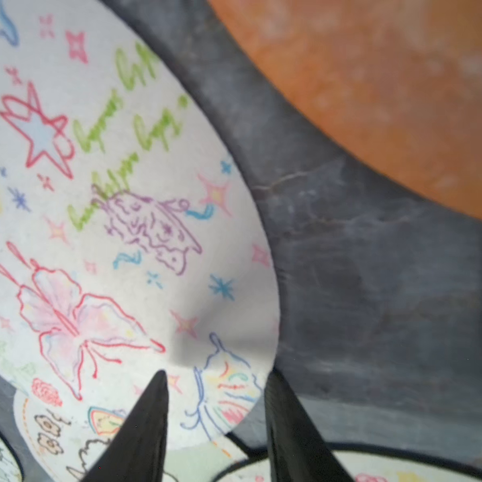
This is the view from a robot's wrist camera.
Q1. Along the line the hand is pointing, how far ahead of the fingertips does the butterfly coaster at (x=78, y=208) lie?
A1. 17 mm

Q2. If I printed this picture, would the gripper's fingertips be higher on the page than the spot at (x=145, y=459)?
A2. yes

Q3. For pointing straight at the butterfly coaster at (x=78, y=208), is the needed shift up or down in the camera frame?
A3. up

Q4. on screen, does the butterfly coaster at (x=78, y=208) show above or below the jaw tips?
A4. above

